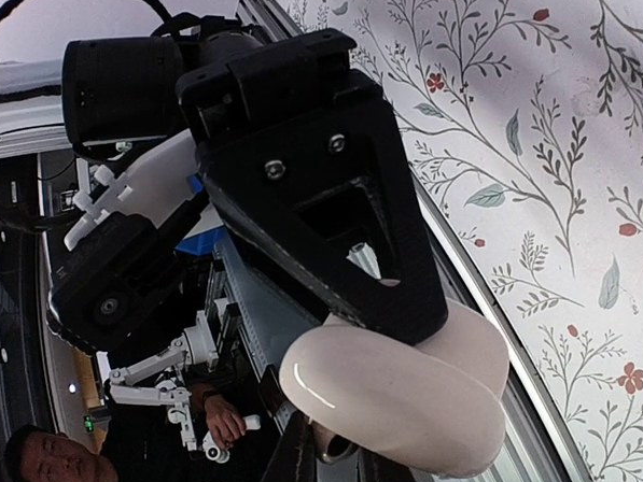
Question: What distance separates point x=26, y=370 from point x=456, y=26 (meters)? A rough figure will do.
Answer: about 4.51 metres

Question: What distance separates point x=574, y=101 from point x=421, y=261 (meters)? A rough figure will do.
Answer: about 0.16 metres

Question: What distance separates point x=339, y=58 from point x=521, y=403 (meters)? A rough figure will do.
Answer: about 0.26 metres

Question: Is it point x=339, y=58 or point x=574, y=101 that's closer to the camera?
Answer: point x=339, y=58

